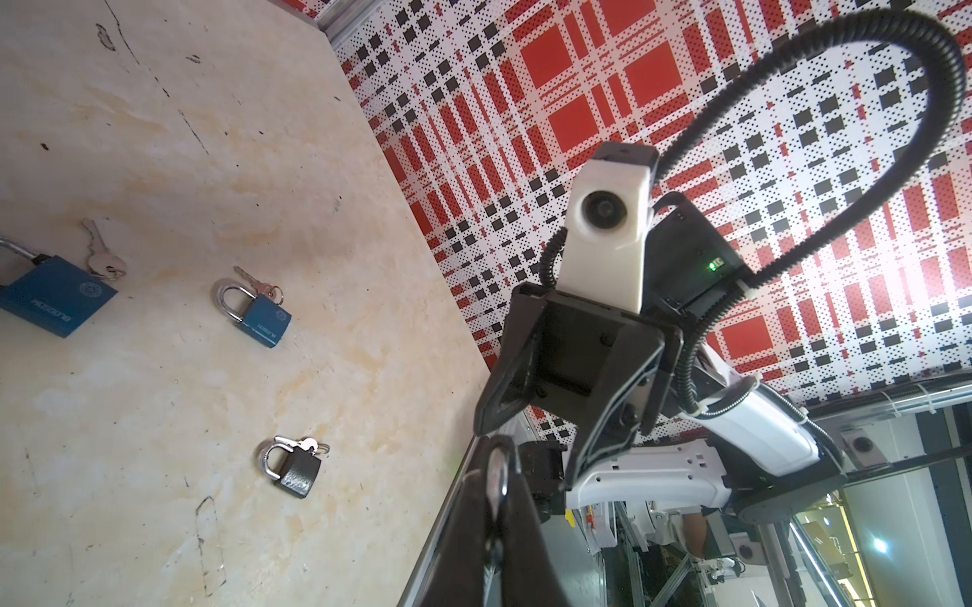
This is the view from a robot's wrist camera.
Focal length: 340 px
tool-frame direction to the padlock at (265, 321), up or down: down
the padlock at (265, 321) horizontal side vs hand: left
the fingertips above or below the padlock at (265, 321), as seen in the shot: below
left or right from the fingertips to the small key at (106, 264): left
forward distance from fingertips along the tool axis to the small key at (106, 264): 167 mm
